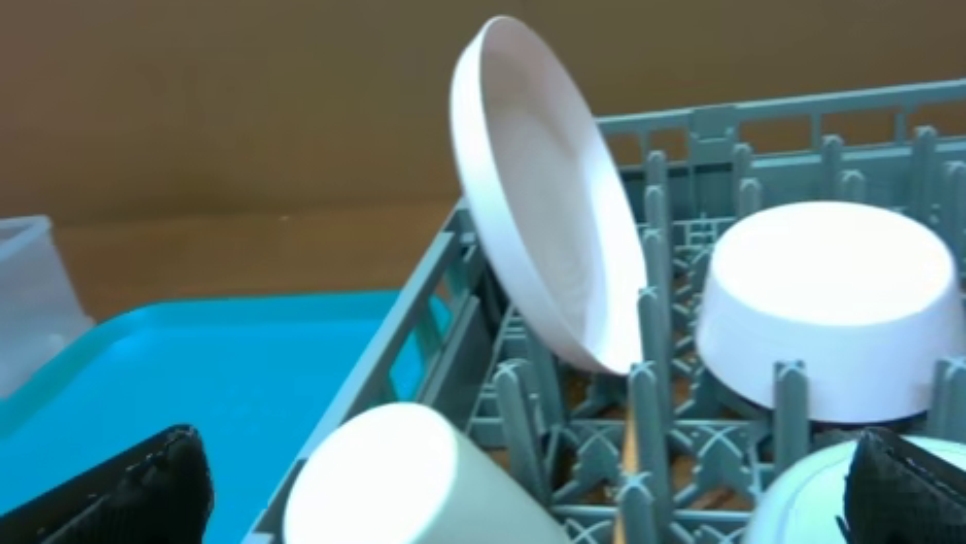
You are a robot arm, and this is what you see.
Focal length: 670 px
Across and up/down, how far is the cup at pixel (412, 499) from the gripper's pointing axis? 1.2 in to the left, 2.9 in down
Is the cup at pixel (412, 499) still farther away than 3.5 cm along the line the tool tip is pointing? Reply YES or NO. YES
